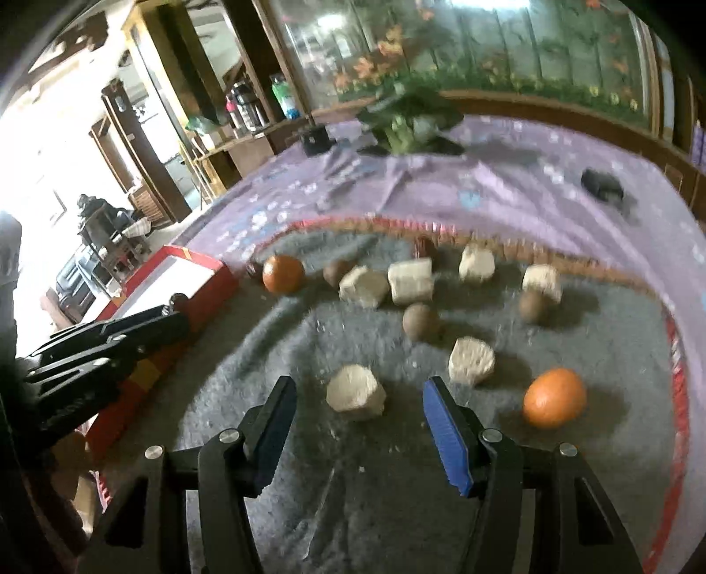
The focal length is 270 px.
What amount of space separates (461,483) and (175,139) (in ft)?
8.745

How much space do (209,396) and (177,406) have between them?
0.123 feet

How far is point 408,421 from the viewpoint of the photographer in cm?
13.5

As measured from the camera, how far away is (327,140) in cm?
46.9

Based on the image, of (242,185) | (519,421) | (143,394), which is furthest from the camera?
(242,185)

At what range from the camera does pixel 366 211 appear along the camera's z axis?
27.8 centimetres

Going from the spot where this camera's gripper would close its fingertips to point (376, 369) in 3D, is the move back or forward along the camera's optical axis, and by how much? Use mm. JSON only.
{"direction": "forward", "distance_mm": 30}

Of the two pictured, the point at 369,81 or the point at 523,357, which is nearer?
the point at 523,357

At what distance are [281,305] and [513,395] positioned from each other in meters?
0.176

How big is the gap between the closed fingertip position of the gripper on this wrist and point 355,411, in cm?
1.3

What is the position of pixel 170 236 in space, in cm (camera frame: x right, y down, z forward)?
(-238.7, -100.1, 280.8)

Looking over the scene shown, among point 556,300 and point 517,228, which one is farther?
point 517,228

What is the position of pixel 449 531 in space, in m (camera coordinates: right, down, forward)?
(0.044, 0.103, 0.092)

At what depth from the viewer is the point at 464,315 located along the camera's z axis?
0.540 ft

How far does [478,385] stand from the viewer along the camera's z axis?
0.135 metres

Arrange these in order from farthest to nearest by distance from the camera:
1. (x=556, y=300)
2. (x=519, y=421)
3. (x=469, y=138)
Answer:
(x=469, y=138) > (x=556, y=300) > (x=519, y=421)

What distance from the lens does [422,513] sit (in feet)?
0.335

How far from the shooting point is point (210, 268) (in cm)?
28.1

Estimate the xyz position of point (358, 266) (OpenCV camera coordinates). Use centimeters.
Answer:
(0.1, -3.8, 21.7)

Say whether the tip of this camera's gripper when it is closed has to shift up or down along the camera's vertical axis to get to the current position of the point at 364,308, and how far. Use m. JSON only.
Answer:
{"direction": "up", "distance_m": 0.040}

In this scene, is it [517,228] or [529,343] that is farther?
[517,228]

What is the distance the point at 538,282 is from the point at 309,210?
267 mm

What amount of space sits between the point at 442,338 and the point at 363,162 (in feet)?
1.118

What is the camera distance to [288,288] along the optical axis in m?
0.207

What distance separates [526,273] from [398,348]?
97 mm

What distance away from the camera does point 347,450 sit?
0.132m

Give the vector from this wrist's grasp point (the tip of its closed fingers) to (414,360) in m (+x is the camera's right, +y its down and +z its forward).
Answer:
(0.033, -0.009, 0.027)
